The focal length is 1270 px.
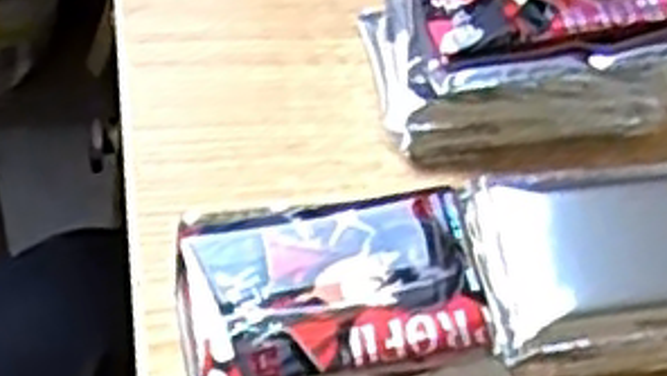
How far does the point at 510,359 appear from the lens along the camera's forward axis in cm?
36.5

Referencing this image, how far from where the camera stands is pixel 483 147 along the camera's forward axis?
0.420 metres

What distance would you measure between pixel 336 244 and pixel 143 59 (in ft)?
0.339

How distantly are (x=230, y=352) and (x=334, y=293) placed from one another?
0.034 meters

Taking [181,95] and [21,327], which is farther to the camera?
[21,327]

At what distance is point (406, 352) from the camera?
0.360 meters

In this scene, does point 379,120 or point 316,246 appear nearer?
point 316,246

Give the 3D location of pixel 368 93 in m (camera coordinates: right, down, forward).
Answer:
(0.012, -0.032, 0.434)

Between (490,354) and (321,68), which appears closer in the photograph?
(490,354)

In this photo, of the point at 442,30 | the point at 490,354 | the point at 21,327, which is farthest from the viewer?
the point at 21,327

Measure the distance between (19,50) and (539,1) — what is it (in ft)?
2.618

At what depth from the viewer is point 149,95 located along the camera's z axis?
0.421 meters

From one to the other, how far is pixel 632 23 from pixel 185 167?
15.3 centimetres

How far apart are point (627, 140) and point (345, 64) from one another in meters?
0.099

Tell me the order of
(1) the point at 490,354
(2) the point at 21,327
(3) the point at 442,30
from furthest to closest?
(2) the point at 21,327 > (3) the point at 442,30 > (1) the point at 490,354

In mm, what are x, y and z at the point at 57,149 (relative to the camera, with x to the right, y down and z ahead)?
(-251, -35, 1152)

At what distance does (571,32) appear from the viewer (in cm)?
41.3

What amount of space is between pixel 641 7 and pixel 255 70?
13.0 centimetres

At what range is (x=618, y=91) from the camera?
1.366 ft

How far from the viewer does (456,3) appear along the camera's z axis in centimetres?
41.8

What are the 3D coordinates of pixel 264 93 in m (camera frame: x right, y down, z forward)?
(-0.023, -0.032, 0.425)

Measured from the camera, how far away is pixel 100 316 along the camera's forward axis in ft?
1.814

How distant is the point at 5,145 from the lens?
3.766ft
